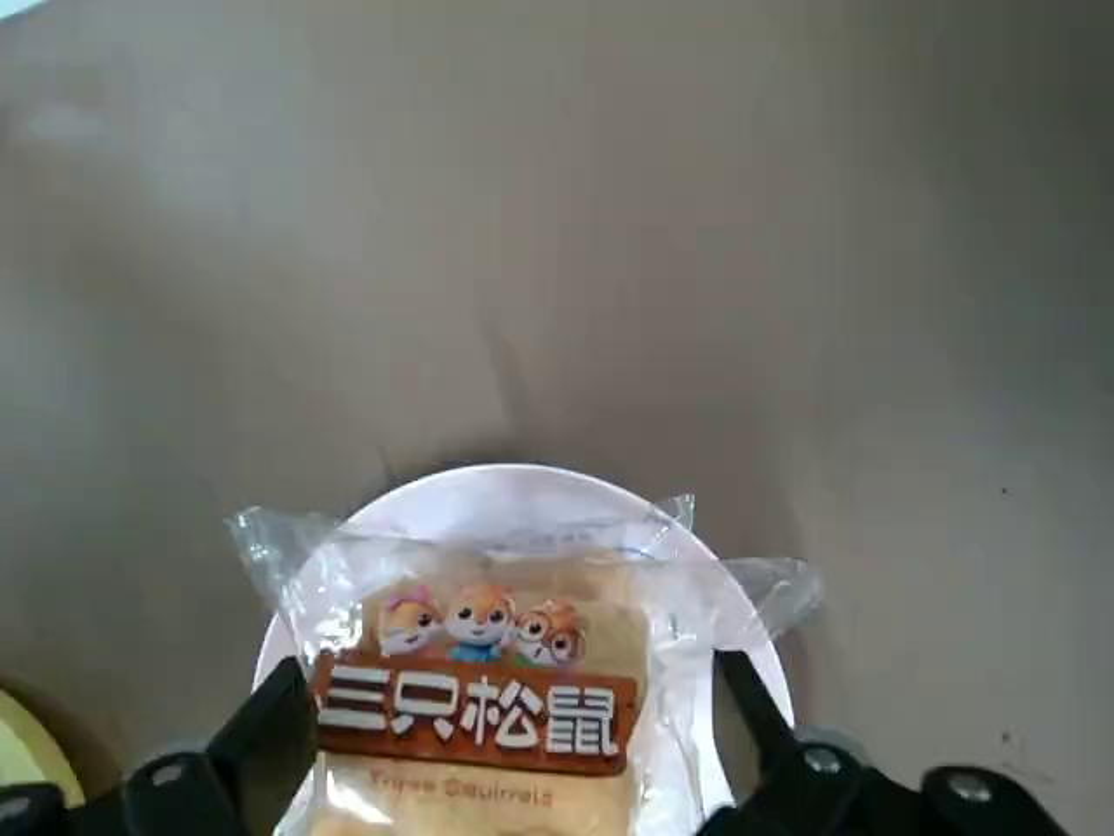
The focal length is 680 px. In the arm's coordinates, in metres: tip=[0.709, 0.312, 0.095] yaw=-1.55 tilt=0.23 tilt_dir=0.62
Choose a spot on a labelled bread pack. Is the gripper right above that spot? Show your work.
Labelled bread pack: at (481, 695)
Where the gripper would land: (522, 657)
Error right in the picture ≈ -0.005 m
Error up in the picture ≈ -0.003 m
Picture right, in the arm's axes = (cos(yaw), sin(yaw)) = (cos(-1.55), sin(-1.55)) = (0.021, -1.000)
Picture up, in the arm's axes = (-sin(yaw), cos(yaw)) = (1.000, 0.021)
Move = error right × picture right + error up × picture up = -0.005 × (0.021, -1.000) + (-0.003) × (1.000, 0.021) = (-0.003, 0.005) m
Target = tip + move = (0.709, 0.312) + (-0.003, 0.005) = (0.706, 0.317) m
Length of the move = √((-0.003)² + 0.005²) = 0.006 m
Lined up (within 0.02 m)? 0.006 < 0.02, so yes
